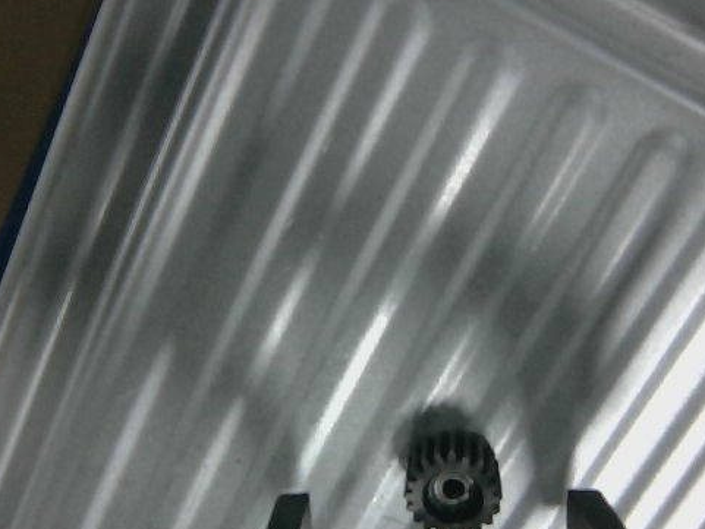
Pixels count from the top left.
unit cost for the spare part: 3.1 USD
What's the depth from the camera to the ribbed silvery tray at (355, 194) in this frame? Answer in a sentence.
In camera coordinates, the ribbed silvery tray at (355, 194) has a depth of 0.147 metres.
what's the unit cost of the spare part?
3.1 USD
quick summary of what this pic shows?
A small black toothed gear sits on a ribbed silvery tray, with two dark gripper tips poking in at the bottom edge.
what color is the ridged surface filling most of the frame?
silvery grey
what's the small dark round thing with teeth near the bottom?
a small gear
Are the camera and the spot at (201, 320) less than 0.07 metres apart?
no
